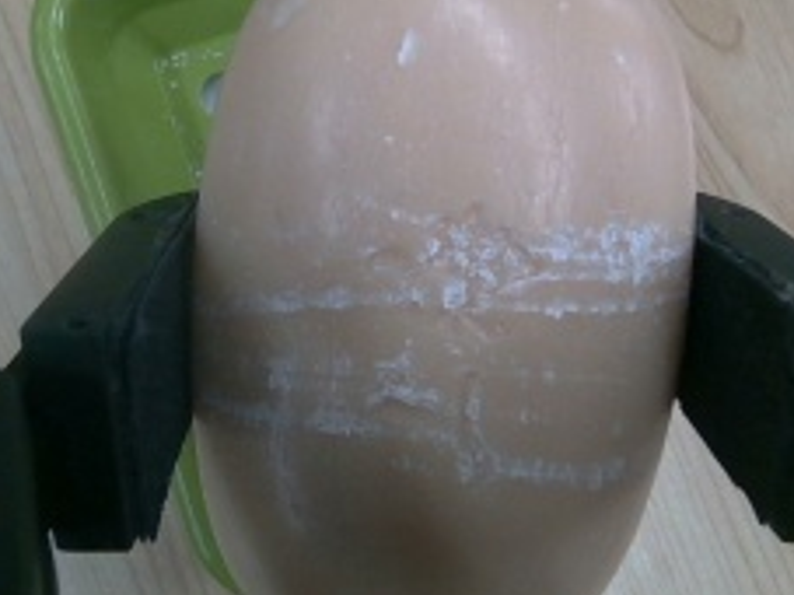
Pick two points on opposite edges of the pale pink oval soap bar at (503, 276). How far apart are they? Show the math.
Real size ≈ 5.5 cm
Edge pixels: (197, 276), (687, 276)
Apparent size = 687 - 197 = 490 px
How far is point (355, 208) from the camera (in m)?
0.078
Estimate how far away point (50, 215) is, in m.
0.166
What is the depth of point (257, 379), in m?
0.083
